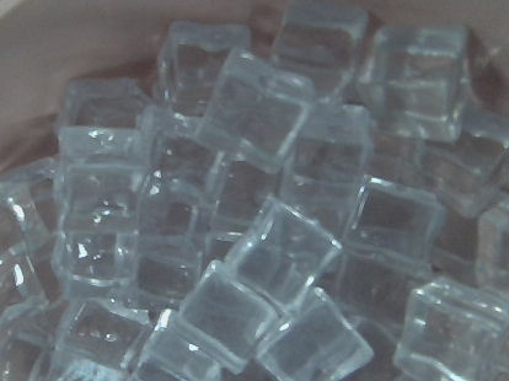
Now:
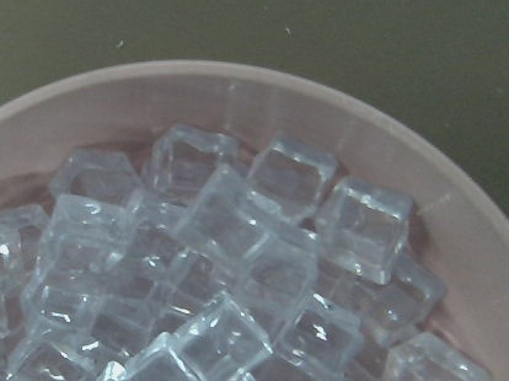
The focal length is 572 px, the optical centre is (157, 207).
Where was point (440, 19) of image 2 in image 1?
out of view
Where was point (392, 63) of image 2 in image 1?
out of view
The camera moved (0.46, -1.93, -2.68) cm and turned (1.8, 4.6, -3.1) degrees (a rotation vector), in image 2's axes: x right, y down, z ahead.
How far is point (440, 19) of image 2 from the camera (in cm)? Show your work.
Same point in image 1: out of view, so can't triangulate
Depth by eye ~ 23.1 cm
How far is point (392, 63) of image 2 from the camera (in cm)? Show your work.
Same point in image 1: out of view, so can't triangulate
Depth by eye ~ 23.3 cm
